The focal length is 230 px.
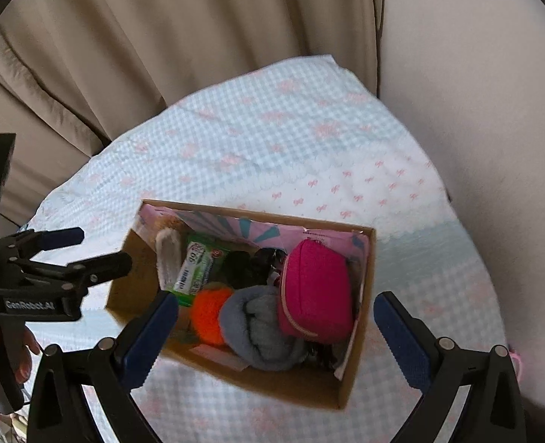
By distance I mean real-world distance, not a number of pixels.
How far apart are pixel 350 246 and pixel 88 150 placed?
0.95 metres

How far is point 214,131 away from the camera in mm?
468

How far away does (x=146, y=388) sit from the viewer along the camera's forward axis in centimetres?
26.7

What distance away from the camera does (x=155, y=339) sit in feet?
0.26

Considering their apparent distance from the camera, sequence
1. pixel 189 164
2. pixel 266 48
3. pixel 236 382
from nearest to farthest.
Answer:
pixel 236 382
pixel 189 164
pixel 266 48

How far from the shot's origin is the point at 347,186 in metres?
0.33

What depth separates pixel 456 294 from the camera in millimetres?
223

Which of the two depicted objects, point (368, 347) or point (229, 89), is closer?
point (368, 347)

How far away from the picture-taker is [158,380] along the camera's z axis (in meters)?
0.27

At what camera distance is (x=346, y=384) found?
0.14m

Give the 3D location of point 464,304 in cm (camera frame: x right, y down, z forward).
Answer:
(25.7, 10.8, 21.3)

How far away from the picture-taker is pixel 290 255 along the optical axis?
225mm

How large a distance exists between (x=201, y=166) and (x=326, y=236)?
12.37 inches

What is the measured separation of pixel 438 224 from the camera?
27.6 cm

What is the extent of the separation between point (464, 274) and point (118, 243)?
631 mm

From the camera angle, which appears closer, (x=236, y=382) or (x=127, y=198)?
(x=236, y=382)

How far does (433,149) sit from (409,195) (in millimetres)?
294

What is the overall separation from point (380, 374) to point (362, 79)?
0.79m

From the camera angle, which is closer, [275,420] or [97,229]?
[275,420]

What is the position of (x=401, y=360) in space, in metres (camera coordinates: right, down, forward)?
(0.055, 0.058, 0.073)

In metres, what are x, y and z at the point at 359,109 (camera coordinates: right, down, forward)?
(0.176, -0.229, 0.406)

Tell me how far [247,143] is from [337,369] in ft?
1.31

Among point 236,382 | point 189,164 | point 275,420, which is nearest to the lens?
point 236,382
